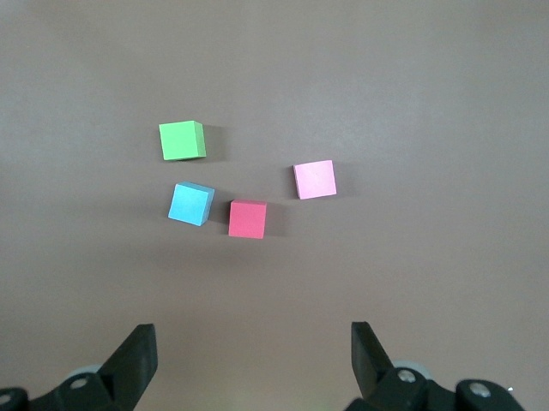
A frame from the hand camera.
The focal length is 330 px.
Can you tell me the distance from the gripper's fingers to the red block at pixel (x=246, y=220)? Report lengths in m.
0.413 metres
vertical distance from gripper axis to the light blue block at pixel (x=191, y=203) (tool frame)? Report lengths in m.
0.018 metres up
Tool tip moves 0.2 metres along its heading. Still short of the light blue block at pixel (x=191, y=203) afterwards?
yes
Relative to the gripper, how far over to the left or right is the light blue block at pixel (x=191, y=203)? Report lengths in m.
0.131 metres to the left
